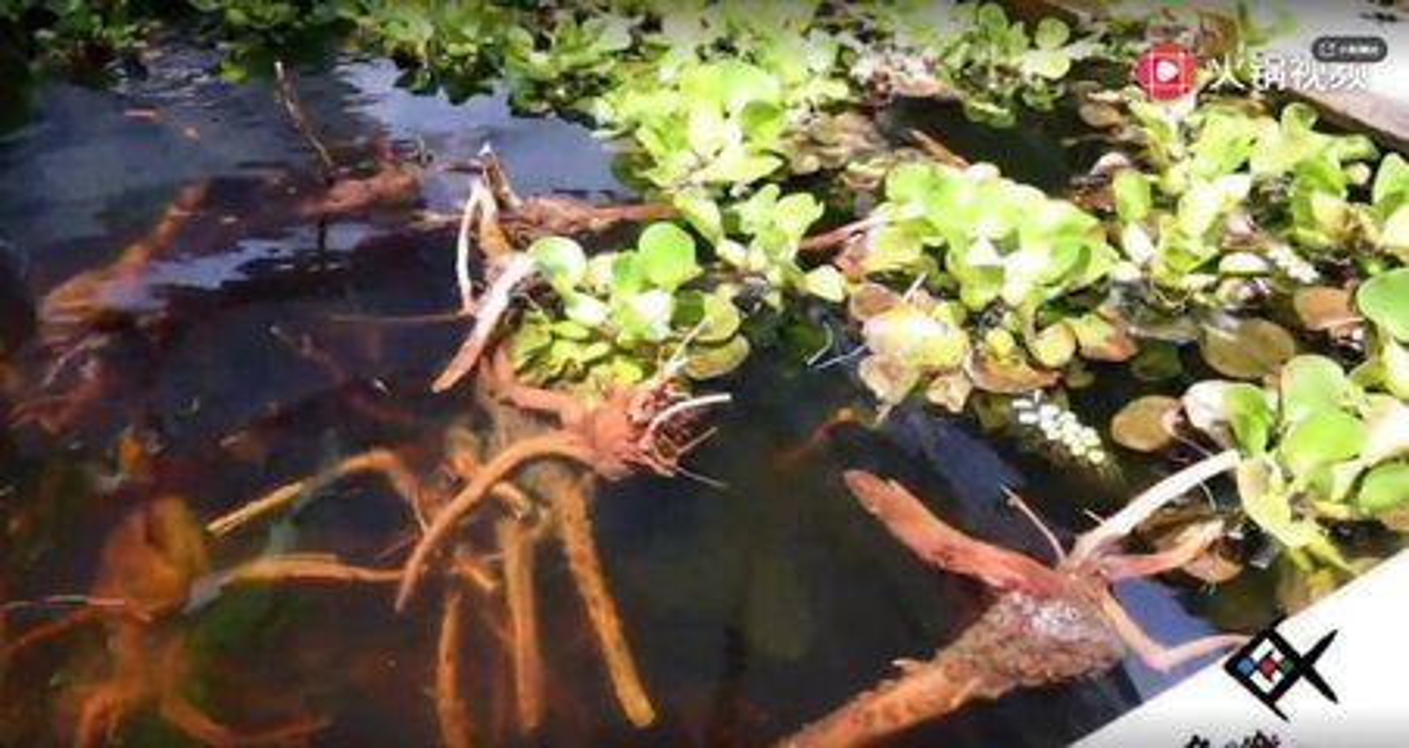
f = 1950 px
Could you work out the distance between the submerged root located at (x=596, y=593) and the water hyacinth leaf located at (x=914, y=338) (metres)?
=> around 0.42 metres
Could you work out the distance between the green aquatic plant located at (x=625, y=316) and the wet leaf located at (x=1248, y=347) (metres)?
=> around 0.58 metres
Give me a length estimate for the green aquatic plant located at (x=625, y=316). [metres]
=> around 0.20 metres
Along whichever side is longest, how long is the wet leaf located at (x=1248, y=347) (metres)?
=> around 0.09 metres
